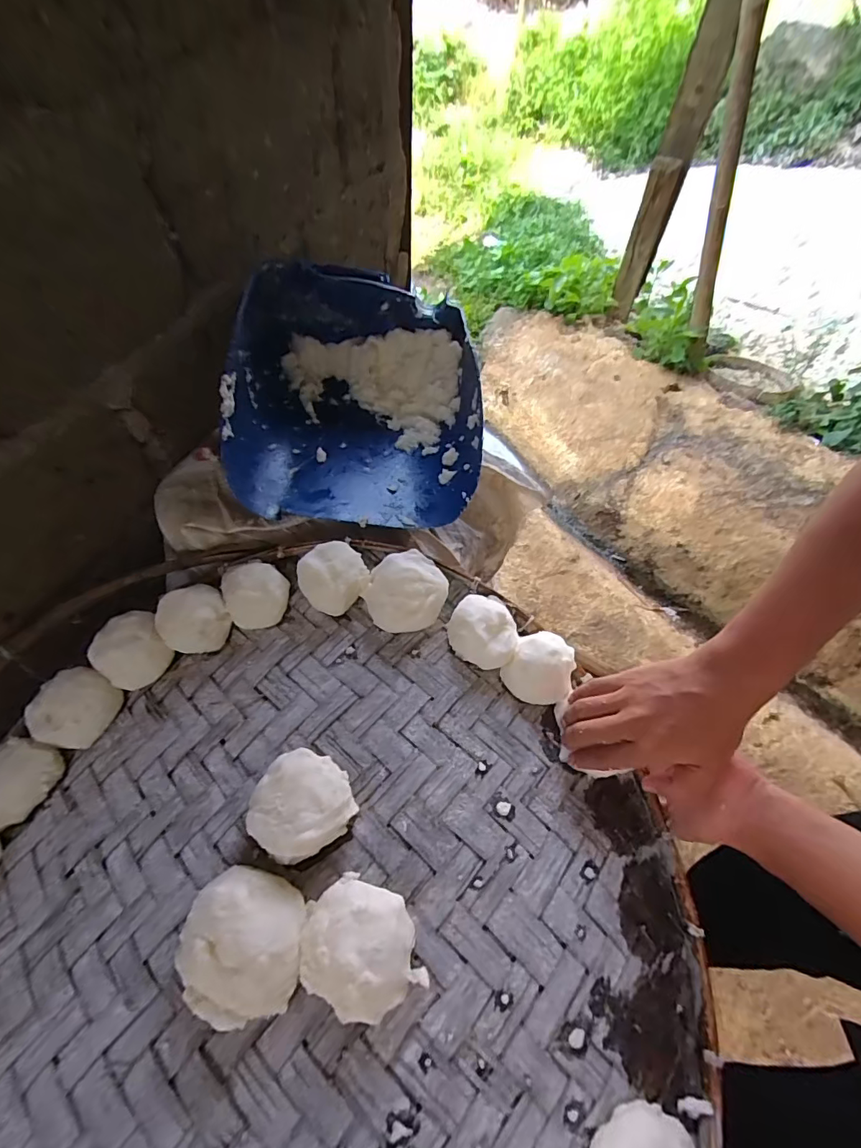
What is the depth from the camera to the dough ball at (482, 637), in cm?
50.4
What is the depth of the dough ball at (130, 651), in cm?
52.4
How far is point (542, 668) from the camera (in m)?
0.478
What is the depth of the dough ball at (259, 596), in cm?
53.4
